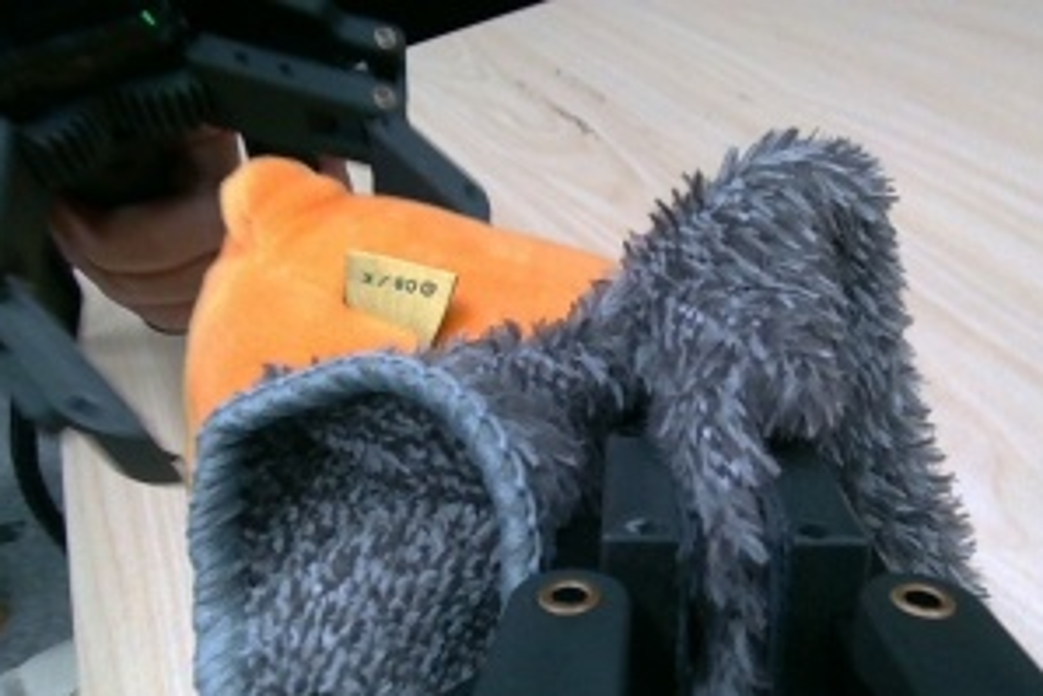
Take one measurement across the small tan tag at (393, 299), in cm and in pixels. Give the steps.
Physical span ≈ 1.1 cm
Endpoints: (388, 322), (403, 261)
Span in pixels = √((403 - 388)² + (322 - 261)²) = 63 px
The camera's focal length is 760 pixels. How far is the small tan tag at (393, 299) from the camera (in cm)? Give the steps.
Distance from the camera = focal length · physical span / span in pixels = 760 · 1.1 / 63 = 13.3 cm
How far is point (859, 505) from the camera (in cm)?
9.7
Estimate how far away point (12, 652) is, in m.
1.040
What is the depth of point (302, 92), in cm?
17.7
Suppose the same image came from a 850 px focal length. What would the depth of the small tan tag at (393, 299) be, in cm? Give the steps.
Distance from the camera = focal length · physical span / span in pixels = 850 · 1.1 / 63 = 14.8 cm
